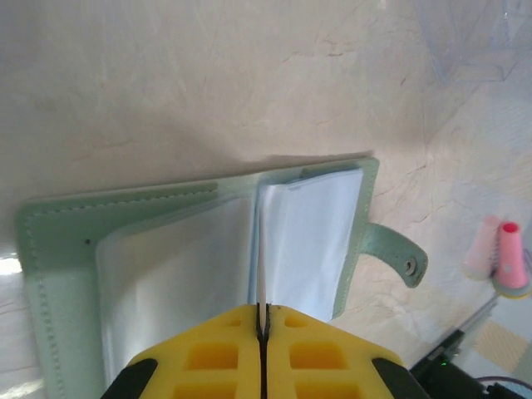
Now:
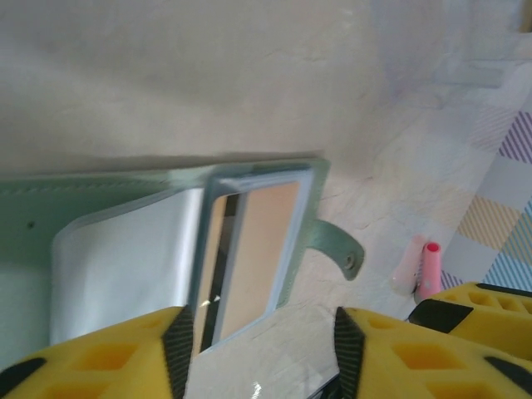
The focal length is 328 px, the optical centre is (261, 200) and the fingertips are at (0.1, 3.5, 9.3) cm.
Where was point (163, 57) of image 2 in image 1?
[168, 87]
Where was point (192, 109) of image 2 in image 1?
[211, 129]
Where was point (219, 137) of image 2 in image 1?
[249, 150]
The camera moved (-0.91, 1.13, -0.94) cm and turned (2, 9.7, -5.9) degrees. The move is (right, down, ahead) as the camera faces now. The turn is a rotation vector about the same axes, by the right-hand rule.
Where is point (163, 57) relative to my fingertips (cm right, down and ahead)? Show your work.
Match in image 1: (168, 87)
Lens distortion: small
With the camera's turn undone = (168, 87) rotated by (-2, -9.7, 5.9) degrees = (119, 81)
Shift in x = 119 − 163 = -44 px
Pixels from centre = 119 − 261 = -142 px
Depth = (focal length × move right − pixels from centre × move ahead) / shift = (328 × (-0.91) − (-142) × (-0.94)) / (-44) = (-298.48 − 133.48) / (-44) = -431.96 / (-44) = 9.8 cm
Right of the camera = (x − centre x) × depth / focal length = (163 − 261) × 9.8 / 328 = -2.9 cm
Down from the camera = (y − centre y) × depth / focal length = (57 − 200) × 9.8 / 328 = -4.3 cm
From the fingertips = (right, down, depth) − fingertips = (-2.9, -4.3, 9.8) − (0.1, 3.5, 9.3) = (-3.0, -7.8, 0.5) cm
Would closing now pinch that exact spot? no
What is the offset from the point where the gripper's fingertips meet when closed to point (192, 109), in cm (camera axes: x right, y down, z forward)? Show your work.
Match in image 1: (211, 129)
Lens distortion: small
With the camera's turn undone = (211, 129) rotated by (-2, -9.7, 5.9) degrees = (160, 131)
Shift in x = 160 − 192 = -32 px
Pixels from centre = 160 − 261 = -101 px
Depth = (focal length × move right − pixels from centre × move ahead) / shift = (328 × (-0.91) − (-101) × (-0.94)) / (-32) = (-298.48 − 94.94) / (-32) = -393.42 / (-32) = 12.3 cm
Right of the camera = (x − centre x) × depth / focal length = (192 − 261) × 12.3 / 328 = -2.6 cm
Down from the camera = (y − centre y) × depth / focal length = (109 − 200) × 12.3 / 328 = -3.4 cm
From the fingertips = (right, down, depth) − fingertips = (-2.6, -3.4, 12.3) − (0.1, 3.5, 9.3) = (-2.7, -6.9, 3.0) cm
Would closing now pinch that exact spot? no
